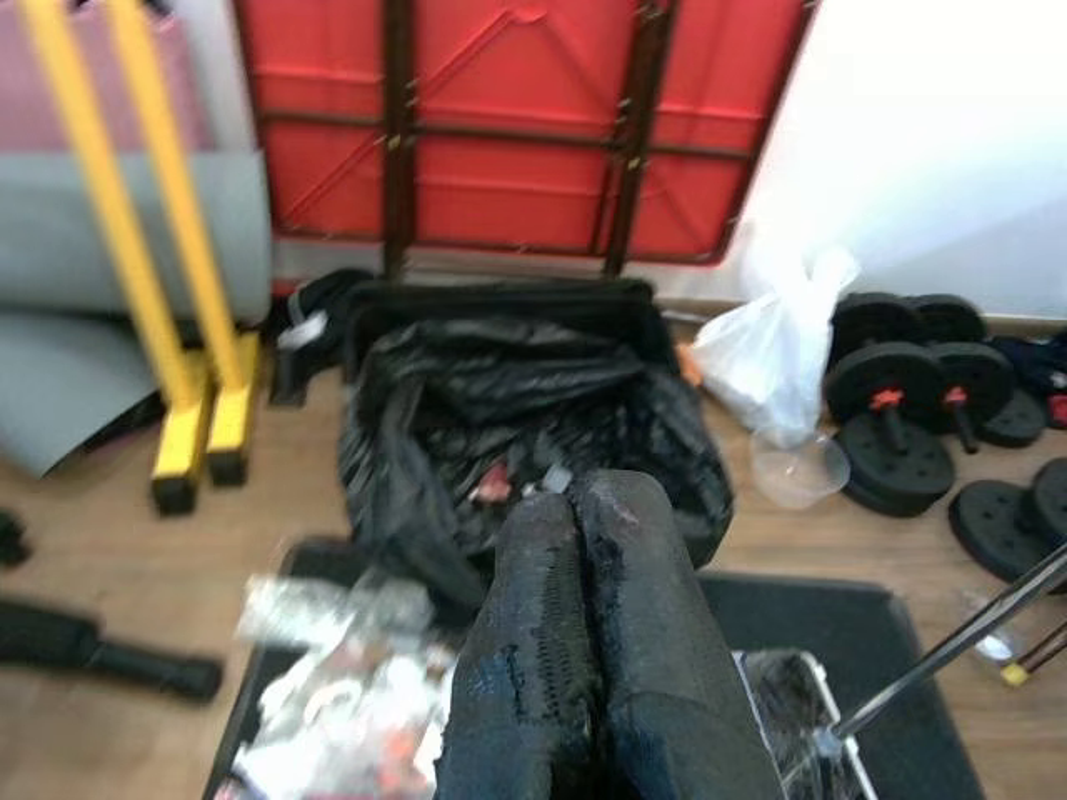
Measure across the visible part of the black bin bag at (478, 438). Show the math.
Physical size ≈ 47.4 cm
Opposite edges: (338, 468), (696, 393)
Size in pixels = √((696 − 338)² + (468 − 393)²) = 366 px
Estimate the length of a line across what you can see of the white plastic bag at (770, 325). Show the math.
Physical size ≈ 32.5 cm
Opposite edges: (744, 424), (791, 251)
Size in pixels = √((791 − 744)² + (424 − 251)²) = 179 px
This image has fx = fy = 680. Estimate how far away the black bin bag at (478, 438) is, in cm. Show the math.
Depth = focal length × physical size ÷ size in pixels = 680 × 47.4 ÷ 366 = 88.1 cm
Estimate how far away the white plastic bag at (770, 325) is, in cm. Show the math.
Depth = focal length × physical size ÷ size in pixels = 680 × 32.5 ÷ 179 = 123.5 cm
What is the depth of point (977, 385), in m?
1.229
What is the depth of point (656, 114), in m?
1.042
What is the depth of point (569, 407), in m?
1.018
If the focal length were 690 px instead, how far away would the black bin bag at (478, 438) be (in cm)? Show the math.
Depth = focal length × physical size ÷ size in pixels = 690 × 47.4 ÷ 366 = 89.4 cm
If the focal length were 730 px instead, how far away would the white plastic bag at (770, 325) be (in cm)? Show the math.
Depth = focal length × physical size ÷ size in pixels = 730 × 32.5 ÷ 179 = 132.5 cm
